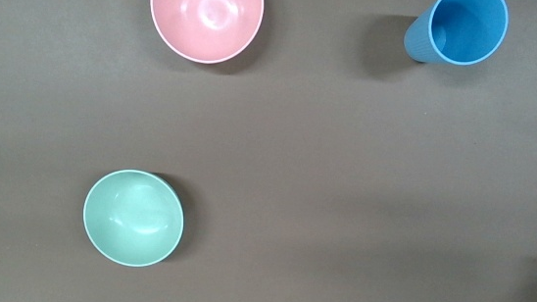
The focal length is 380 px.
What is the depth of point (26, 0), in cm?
50.4
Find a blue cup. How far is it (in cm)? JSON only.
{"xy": [456, 24], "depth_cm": 46.5}
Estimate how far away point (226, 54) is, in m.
0.478
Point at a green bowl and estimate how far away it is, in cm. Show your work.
Pixel: (133, 218)
Opposite edges: (83, 218), (183, 218)
Size in pixels = 183 − 83 = 100 px
True size ≈ 13.7 cm
Distance = focal length × true size / size in pixels = 380 × 13.7 / 100 = 52.1 cm
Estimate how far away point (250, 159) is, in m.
0.538
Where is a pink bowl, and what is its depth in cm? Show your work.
Pixel: (206, 3)
Opposite edges: (150, 3), (264, 3)
Size in pixels = 264 − 150 = 114 px
True size ≈ 13.7 cm
Distance = focal length × true size / size in pixels = 380 × 13.7 / 114 = 45.7 cm
